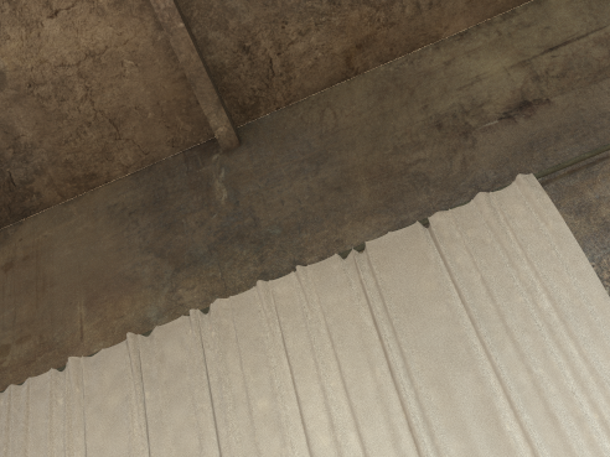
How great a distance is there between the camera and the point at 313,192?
10.4 m

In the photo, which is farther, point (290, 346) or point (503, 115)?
point (503, 115)

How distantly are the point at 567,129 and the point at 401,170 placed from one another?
149 centimetres

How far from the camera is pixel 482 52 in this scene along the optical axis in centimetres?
1120

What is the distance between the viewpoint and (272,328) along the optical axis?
348 inches

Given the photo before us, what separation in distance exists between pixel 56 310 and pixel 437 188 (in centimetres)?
375

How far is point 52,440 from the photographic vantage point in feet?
28.7

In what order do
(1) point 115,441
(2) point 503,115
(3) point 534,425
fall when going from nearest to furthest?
(3) point 534,425, (1) point 115,441, (2) point 503,115

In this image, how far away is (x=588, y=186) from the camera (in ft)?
29.9

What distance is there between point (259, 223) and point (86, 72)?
2.41 meters

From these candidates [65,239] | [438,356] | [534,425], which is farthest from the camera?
[65,239]

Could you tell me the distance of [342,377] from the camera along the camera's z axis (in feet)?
26.6

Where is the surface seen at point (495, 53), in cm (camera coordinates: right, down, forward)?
(184, -165, 1110)

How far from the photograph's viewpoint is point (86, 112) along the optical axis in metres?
11.4

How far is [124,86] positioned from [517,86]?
151 inches

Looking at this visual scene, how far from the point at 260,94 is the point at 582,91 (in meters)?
3.29

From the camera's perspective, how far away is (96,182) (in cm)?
1186

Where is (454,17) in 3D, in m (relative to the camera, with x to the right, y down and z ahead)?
(1.50, -2.07, 11.56)

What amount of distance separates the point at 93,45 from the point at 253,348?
3899mm

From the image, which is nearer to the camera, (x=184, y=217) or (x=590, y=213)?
(x=590, y=213)

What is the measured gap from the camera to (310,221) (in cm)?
1008

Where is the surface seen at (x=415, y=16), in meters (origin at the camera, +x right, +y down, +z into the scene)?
(1.10, -2.06, 11.47)

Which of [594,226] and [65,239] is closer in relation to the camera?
[594,226]
